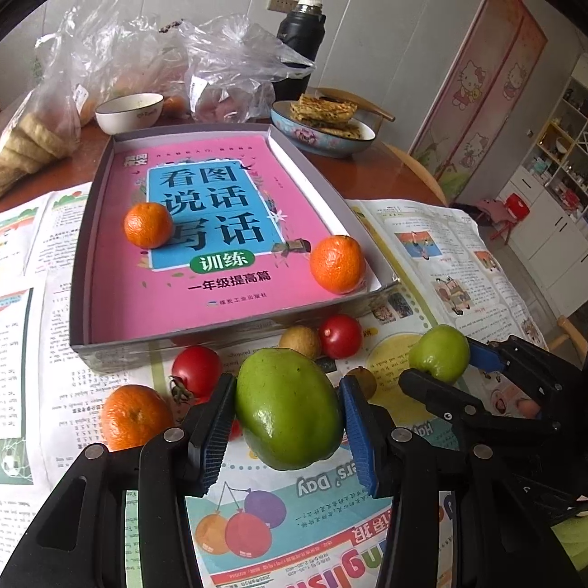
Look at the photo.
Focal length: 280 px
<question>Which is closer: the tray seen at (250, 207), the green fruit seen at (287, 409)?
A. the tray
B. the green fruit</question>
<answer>B</answer>
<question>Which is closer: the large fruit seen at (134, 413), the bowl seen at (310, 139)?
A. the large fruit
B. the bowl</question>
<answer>A</answer>
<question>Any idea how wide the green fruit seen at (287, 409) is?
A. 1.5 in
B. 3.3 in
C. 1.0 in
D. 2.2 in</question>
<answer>A</answer>
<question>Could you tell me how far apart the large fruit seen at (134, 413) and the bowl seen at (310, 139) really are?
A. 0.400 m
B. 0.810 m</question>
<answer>A</answer>
